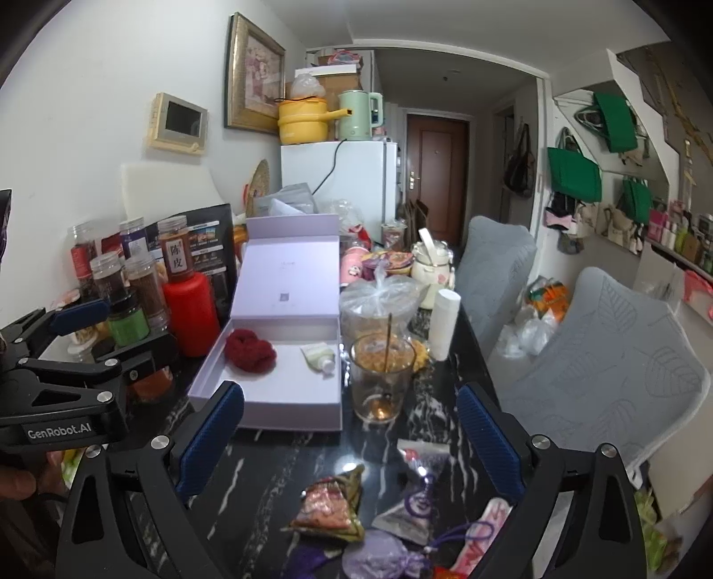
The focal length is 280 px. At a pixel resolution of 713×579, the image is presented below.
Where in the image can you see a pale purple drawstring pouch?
(383,556)

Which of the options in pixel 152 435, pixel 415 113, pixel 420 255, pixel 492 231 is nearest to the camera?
pixel 152 435

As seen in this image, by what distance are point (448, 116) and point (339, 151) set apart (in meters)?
3.116

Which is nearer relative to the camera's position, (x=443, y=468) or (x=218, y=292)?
(x=443, y=468)

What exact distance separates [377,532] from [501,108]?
3.305 meters

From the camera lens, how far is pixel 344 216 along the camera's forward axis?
89.3 centimetres

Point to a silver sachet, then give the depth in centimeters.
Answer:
[411,508], 22.0 centimeters

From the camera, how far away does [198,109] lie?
0.562 m

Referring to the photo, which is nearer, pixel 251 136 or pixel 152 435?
pixel 152 435

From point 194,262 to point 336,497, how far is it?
519 millimetres

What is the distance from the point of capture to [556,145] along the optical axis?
1.279 m

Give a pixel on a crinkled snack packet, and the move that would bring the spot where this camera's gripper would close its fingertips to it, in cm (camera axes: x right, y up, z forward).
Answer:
(332,508), offset (-1.9, -16.2, 8.4)

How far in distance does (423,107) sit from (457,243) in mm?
2105

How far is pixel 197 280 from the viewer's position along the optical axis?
457mm

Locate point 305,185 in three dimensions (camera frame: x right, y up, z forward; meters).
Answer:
(-0.127, 0.330, 0.705)

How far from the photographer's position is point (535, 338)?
1.500 metres

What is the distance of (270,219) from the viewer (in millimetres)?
609

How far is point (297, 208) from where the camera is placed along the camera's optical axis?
0.738 meters

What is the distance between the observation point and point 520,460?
61 millimetres

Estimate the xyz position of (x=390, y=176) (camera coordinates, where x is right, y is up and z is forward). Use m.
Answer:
(0.168, 0.540, 1.066)
